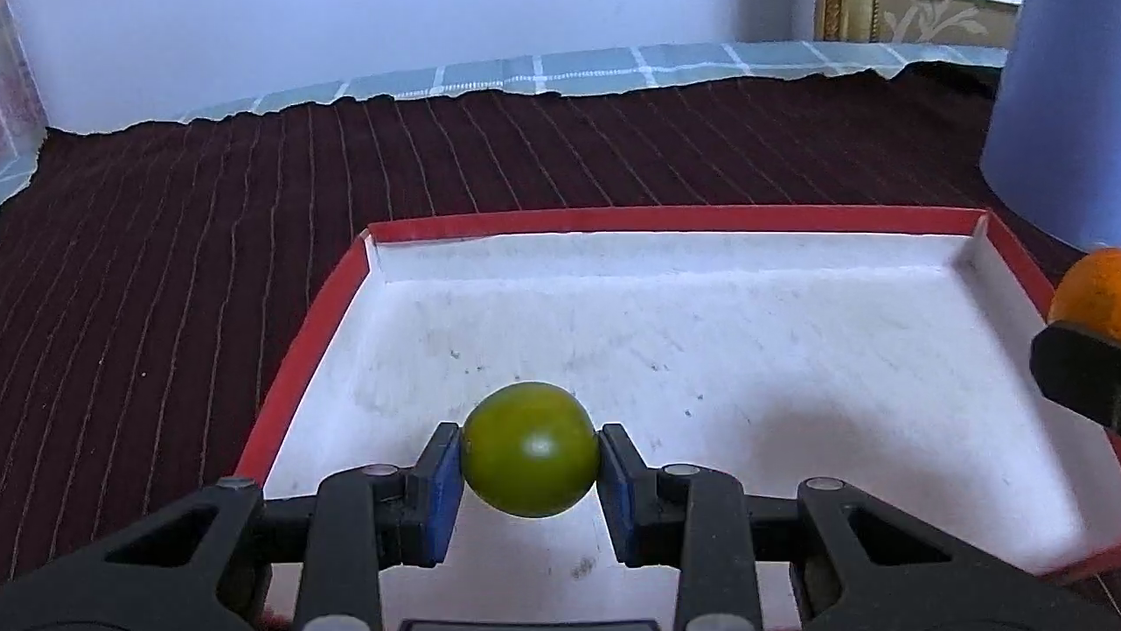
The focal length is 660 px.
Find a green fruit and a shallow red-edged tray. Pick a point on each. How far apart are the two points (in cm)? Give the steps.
Green fruit: pixel (528, 440), depth: about 13.1 cm
Shallow red-edged tray: pixel (776, 346), depth: about 25.8 cm
Gap across the image: about 10.3 cm
Depth gap = 25.8 - 13.1 = 12.7 cm
Distance = sqrt(gap across the image^2 + depth gap^2) = sqrt(10.3^2 + 12.7^2) = 16.4 cm
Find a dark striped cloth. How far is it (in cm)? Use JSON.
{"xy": [96, 369], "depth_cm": 28.5}
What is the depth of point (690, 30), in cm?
77.3
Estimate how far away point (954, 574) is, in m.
0.061
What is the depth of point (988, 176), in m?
0.352
